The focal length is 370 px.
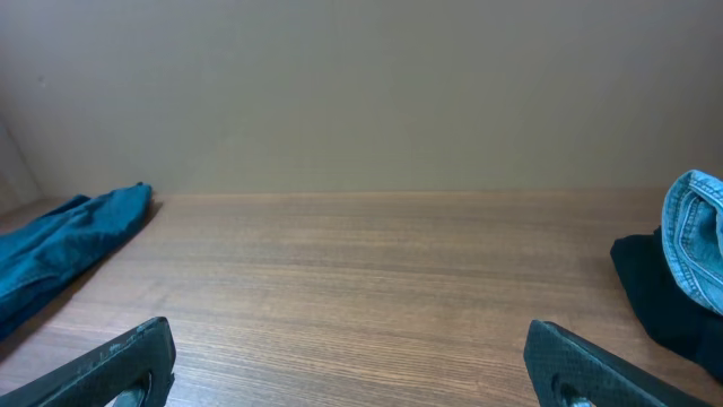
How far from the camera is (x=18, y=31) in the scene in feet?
2.270

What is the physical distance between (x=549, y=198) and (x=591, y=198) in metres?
0.055

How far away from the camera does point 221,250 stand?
53.5 cm

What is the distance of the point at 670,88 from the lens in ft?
1.538

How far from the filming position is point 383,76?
0.556 metres

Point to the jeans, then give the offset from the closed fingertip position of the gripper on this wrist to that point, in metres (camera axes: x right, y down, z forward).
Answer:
[698,231], offset (0.269, -0.012, 0.191)

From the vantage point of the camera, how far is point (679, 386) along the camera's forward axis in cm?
26.3

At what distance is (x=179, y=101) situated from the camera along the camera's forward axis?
67.3cm

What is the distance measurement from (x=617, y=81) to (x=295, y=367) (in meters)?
0.527

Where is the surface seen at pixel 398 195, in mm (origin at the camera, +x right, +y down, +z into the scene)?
(69, -13, 624)

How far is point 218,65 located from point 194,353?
46.8 centimetres

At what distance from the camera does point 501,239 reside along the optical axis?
0.464m

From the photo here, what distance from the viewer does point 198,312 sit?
0.412 metres

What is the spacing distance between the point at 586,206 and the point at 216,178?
648 millimetres

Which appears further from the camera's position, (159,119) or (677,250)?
(159,119)

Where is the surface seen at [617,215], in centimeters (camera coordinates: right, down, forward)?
(34.0, 1.7, 47.5)

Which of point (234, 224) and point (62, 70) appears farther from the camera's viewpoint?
point (62, 70)

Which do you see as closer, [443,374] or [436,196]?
[443,374]
